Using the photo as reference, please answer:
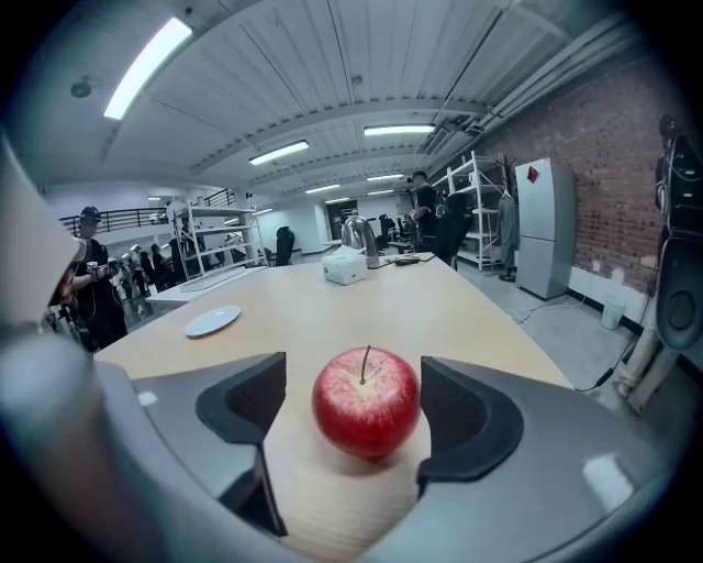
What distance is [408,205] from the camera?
4.632 m

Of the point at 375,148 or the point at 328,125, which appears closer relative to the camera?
the point at 328,125

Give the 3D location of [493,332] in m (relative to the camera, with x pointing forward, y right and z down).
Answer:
(0.194, 0.208, 0.084)

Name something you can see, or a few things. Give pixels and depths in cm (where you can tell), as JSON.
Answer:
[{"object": "red apple", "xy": [366, 400]}, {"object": "white plate", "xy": [213, 320], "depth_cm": 34.5}]

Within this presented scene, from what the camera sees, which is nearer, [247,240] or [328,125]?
[328,125]

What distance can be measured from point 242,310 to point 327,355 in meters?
0.328

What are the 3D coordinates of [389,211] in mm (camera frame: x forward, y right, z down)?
(4608, 1068, -1863)

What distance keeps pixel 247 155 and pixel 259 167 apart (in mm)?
745

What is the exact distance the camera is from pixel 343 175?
4516 millimetres

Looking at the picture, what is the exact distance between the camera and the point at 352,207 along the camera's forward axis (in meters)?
4.694

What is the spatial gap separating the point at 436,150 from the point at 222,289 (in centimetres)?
455.0

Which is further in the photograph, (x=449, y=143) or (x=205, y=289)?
(x=449, y=143)

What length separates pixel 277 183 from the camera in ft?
14.277

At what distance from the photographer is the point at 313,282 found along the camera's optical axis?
574 millimetres

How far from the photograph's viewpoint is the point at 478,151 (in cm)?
234.6

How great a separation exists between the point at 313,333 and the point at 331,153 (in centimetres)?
444.0

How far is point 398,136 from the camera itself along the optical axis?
9.604ft

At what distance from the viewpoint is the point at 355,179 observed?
4489 mm
